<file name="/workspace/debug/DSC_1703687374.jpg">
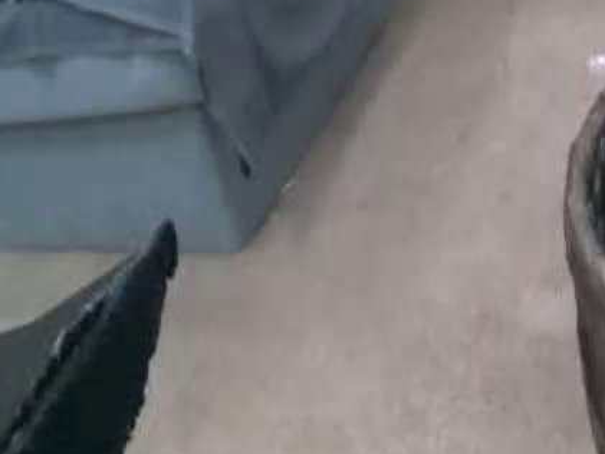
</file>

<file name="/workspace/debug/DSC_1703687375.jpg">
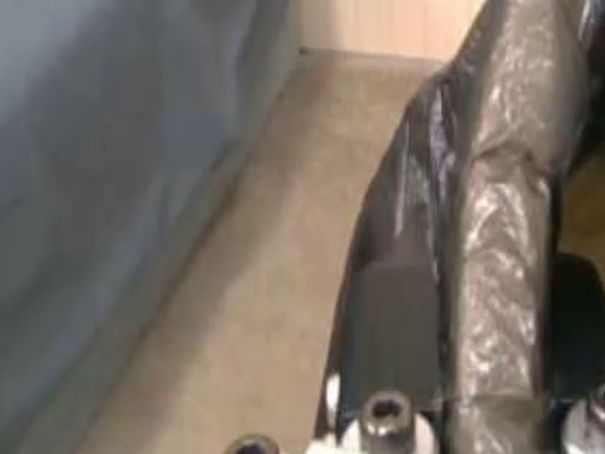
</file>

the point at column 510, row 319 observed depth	4 inches
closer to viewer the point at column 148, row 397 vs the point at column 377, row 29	the point at column 148, row 397
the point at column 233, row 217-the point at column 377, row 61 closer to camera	the point at column 233, row 217
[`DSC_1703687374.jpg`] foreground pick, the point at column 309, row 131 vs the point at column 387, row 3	the point at column 309, row 131
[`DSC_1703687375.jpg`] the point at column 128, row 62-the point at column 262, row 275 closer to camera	the point at column 128, row 62
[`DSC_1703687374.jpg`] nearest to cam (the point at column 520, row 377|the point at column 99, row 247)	the point at column 520, row 377
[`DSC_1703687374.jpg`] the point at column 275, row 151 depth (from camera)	41 inches
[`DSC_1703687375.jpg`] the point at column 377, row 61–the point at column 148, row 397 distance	21 inches
